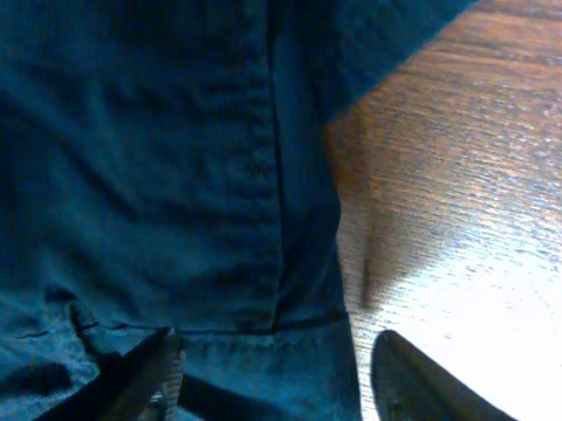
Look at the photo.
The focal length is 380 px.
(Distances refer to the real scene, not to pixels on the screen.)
how far between pixel (179, 173) and pixel (156, 280)
~32 mm
does pixel (456, 229) sit further than 40 mm away from the lens
Return a boolean.
true
Estimate depth: pixel (156, 280).
~106 mm
Does the gap between the lens and pixel (559, 29) exceed 40 mm? Return a boolean.
true
Distance of pixel (431, 35) from the lens?
~84 mm
Checking: how far is pixel (179, 173) from my camera right now?
~97 mm
Let me know the depth of pixel (93, 104).
~96 mm
Tell me the distance from the viewpoint to pixel (253, 29).
~83 mm
